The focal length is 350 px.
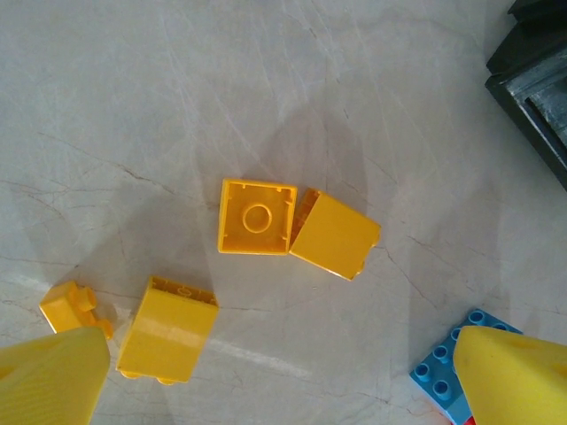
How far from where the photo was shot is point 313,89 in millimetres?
160

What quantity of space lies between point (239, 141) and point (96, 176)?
0.200 ft

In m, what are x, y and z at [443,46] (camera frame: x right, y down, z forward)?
(0.085, -0.086, 0.177)

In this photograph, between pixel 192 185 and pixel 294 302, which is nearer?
pixel 192 185

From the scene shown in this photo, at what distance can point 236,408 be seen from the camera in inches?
7.23

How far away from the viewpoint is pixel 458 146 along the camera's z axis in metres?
0.193

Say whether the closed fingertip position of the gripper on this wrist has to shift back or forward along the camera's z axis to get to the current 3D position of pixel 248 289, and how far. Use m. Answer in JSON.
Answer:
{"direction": "forward", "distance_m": 0.079}

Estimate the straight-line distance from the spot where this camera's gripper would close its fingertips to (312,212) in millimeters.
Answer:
75

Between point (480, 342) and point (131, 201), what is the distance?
132 mm

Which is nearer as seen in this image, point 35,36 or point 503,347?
point 503,347

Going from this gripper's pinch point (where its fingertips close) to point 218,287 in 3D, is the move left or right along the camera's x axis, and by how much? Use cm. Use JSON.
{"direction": "left", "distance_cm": 2.9}

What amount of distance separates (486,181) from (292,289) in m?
0.132

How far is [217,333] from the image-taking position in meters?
0.171

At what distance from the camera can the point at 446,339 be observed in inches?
8.67

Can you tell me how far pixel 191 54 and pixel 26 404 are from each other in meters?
0.127

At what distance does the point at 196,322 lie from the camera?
0.493ft

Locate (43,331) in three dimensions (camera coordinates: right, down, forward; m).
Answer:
(-0.099, 0.050, 0.146)

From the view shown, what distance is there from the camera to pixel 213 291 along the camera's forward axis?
166 mm

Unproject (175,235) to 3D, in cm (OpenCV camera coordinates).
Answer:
(-4.6, 1.0, 15.5)

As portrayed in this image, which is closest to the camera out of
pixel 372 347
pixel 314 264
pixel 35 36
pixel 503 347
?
pixel 503 347

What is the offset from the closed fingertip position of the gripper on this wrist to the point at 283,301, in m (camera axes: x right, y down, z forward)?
(0.002, 0.010, 0.086)

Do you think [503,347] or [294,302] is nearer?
[503,347]

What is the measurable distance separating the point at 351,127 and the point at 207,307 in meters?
0.108

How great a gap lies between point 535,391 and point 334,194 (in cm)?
12.0

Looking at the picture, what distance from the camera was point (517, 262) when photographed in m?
0.228

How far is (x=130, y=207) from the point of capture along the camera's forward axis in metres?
0.147

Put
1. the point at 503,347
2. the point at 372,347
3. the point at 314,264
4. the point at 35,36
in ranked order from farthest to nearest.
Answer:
the point at 372,347
the point at 314,264
the point at 35,36
the point at 503,347
